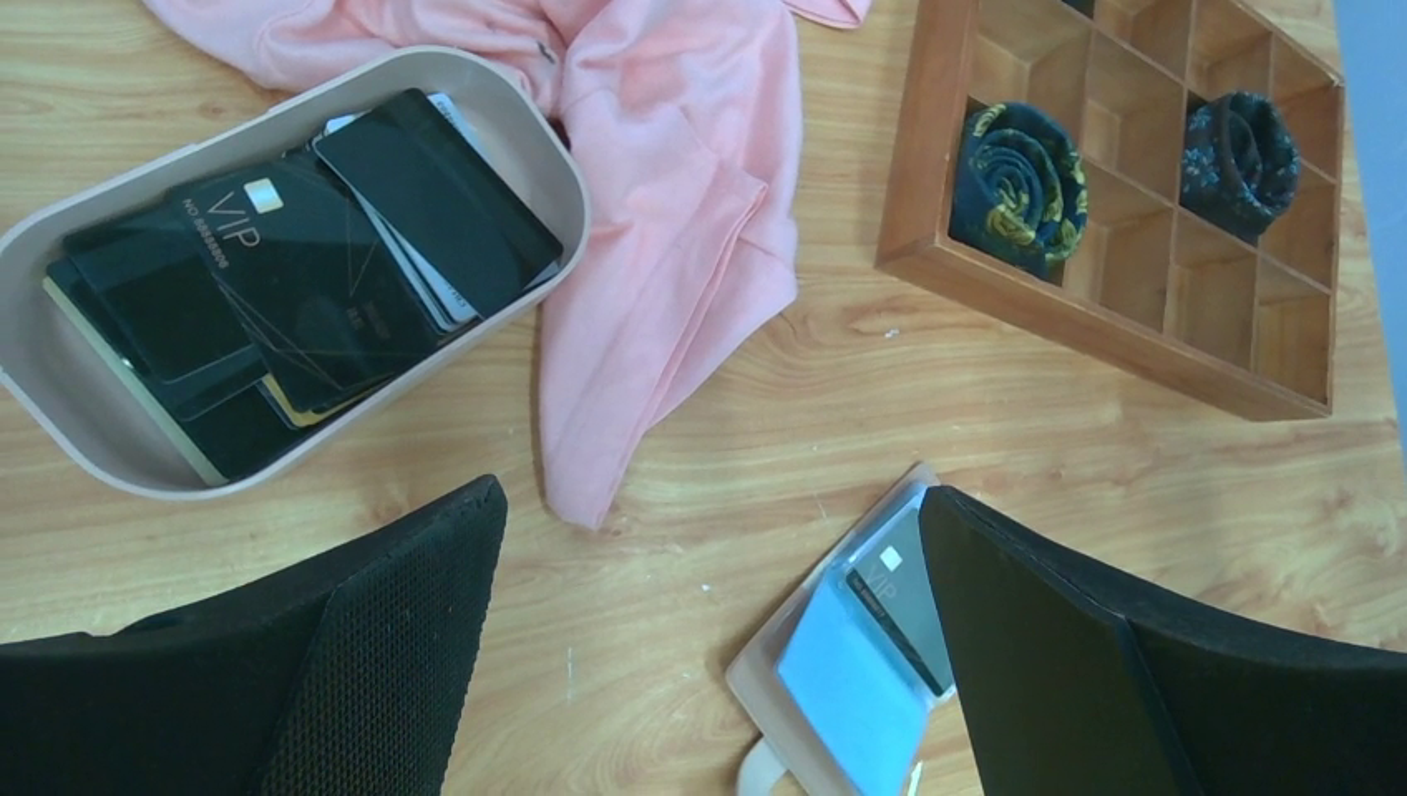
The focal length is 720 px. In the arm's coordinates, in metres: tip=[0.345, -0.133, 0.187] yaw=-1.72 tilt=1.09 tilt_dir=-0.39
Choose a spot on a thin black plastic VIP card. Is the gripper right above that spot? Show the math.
Thin black plastic VIP card: pixel (306, 269)
Spot straight below the gripper: (558, 506)
Offset right in the picture ≈ -0.099 m
Offset up in the picture ≈ 0.080 m
Picture right, in the arm's axes = (cos(yaw), sin(yaw)) = (cos(-1.72), sin(-1.72)) = (-0.149, -0.989)
Picture up, in the arm's axes = (-sin(yaw), cos(yaw)) = (0.989, -0.149)
Move = offset right * picture right + offset up * picture up = -0.099 * (-0.149, -0.989) + 0.080 * (0.989, -0.149) = (0.094, 0.086) m
New position = tip + move = (0.345, -0.133) + (0.094, 0.086) = (0.439, -0.047) m
Length of the move = sqrt(0.094^2 + 0.086^2) = 0.127 m
Lined up (within 0.02 m)? 0.127 >= 0.02, so no
